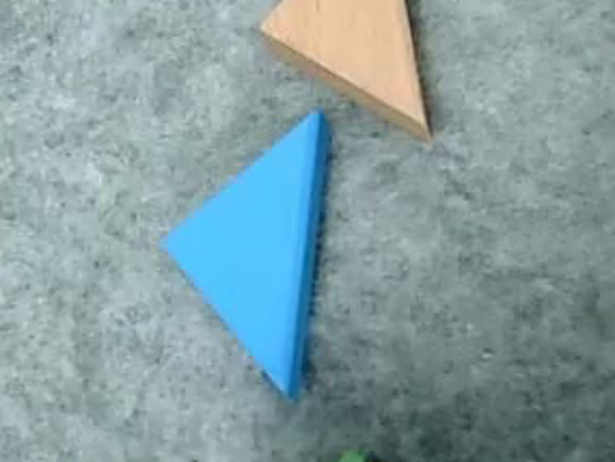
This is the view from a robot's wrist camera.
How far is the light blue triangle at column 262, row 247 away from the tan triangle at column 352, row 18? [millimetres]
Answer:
Roughly 41 millimetres.
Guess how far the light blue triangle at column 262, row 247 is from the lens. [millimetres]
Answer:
Roughly 161 millimetres.
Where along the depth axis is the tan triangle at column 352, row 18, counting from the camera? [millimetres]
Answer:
Roughly 166 millimetres.
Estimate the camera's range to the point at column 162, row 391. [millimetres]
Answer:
Roughly 166 millimetres.
